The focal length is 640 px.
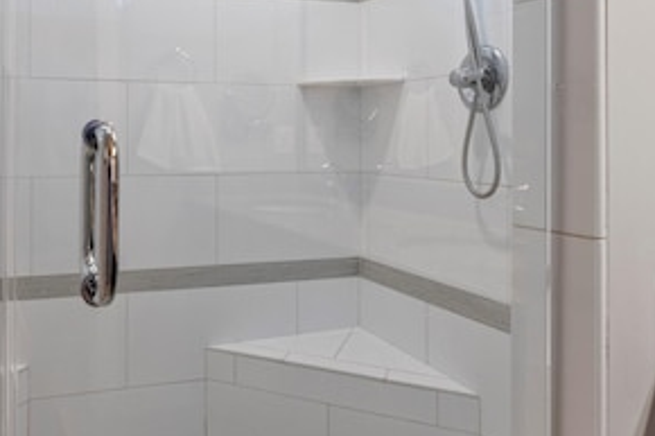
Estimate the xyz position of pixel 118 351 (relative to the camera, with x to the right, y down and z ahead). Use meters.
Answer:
(-0.53, 0.33, 1.58)

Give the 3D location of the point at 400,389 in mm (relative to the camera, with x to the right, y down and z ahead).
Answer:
(161, 423, 1782)

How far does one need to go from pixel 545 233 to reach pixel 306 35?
0.98 m

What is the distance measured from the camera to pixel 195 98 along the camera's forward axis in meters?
1.63

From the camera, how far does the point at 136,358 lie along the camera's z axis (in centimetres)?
161

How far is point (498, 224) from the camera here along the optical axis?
152 cm

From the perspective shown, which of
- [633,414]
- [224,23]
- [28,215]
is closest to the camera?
[633,414]

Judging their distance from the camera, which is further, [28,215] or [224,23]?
[224,23]

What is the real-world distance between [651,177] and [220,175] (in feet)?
3.30

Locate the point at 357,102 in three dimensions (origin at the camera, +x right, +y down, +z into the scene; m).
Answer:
(0.07, -0.33, 1.85)

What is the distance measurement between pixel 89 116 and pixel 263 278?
670 millimetres

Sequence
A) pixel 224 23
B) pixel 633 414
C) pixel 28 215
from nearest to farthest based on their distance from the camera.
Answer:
pixel 633 414 < pixel 28 215 < pixel 224 23

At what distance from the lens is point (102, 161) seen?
3.85 feet

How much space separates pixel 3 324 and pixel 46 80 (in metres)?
0.58

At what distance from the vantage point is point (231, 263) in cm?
176

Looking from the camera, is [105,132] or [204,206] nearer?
[105,132]

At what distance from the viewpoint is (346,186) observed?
1.88m

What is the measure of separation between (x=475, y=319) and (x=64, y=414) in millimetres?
1008

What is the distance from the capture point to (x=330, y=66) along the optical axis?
182 centimetres

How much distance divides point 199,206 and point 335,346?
539mm

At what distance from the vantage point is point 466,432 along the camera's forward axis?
1.71 m

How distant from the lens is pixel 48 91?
1376 mm

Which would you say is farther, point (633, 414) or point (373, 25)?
point (373, 25)
